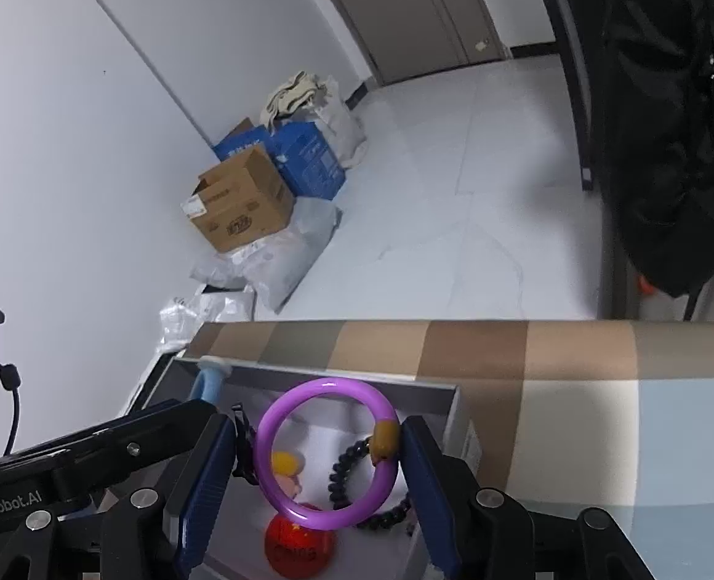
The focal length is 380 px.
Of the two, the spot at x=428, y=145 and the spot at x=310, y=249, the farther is the spot at x=428, y=145.
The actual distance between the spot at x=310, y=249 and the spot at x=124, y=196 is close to 58 cm.
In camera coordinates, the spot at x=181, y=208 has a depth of 111 cm.
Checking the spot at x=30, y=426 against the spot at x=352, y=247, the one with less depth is the spot at x=30, y=426.
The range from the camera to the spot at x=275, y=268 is 101 cm.
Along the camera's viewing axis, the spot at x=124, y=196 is 93 cm out.
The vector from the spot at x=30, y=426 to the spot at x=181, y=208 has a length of 80 cm.
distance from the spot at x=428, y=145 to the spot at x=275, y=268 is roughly 79 cm
